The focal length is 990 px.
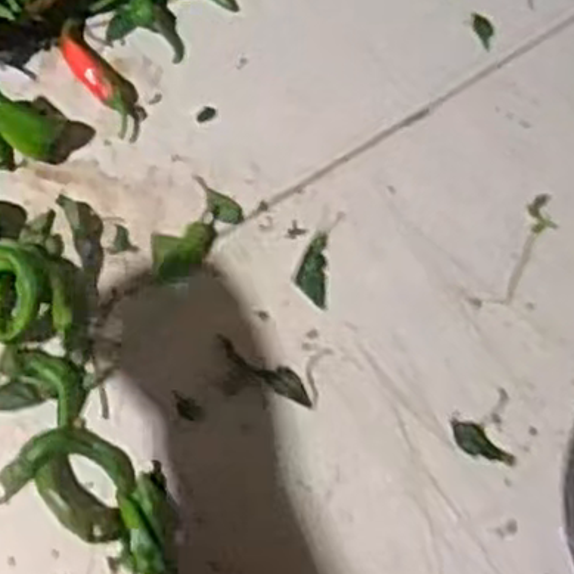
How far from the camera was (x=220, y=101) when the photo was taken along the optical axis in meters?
0.70

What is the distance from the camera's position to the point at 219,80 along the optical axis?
0.70m

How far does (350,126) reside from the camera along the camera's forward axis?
701 millimetres

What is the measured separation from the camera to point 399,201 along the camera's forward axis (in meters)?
0.69

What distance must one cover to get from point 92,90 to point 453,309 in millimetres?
288

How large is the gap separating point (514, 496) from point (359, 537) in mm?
100

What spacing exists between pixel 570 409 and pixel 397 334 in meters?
0.11

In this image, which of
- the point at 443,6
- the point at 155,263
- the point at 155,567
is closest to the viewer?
the point at 155,567

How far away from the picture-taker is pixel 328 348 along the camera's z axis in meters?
0.66

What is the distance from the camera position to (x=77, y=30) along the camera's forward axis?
0.70 meters

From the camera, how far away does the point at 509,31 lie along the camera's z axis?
73.8 cm

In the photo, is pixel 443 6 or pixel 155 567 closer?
pixel 155 567

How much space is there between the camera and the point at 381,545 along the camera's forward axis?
0.63 metres

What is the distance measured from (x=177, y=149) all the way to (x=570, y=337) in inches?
11.35

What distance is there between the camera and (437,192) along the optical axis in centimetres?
70.0

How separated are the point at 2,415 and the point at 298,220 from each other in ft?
0.77

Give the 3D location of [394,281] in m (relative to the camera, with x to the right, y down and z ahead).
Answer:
(0.071, -0.005, 0.679)

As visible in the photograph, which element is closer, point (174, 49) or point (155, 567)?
point (155, 567)

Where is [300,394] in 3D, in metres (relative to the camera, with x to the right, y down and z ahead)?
(0.007, 0.068, 0.647)

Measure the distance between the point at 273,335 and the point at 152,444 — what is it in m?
0.10

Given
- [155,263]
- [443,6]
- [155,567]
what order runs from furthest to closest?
[443,6] > [155,263] > [155,567]

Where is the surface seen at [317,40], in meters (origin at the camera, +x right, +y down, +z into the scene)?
(0.022, -0.180, 0.717)
